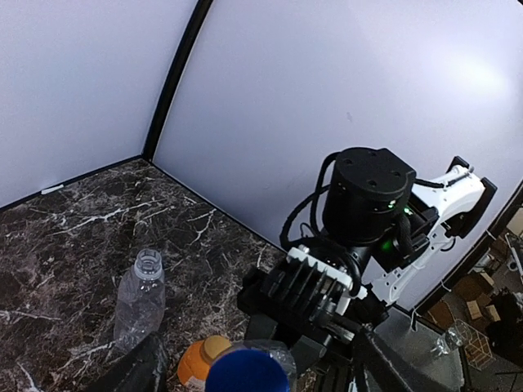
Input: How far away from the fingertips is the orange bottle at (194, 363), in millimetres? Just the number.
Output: 292
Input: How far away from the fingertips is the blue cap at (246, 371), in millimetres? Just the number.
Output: 11
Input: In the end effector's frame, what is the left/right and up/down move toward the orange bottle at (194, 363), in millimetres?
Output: 82 to the left, 243 down
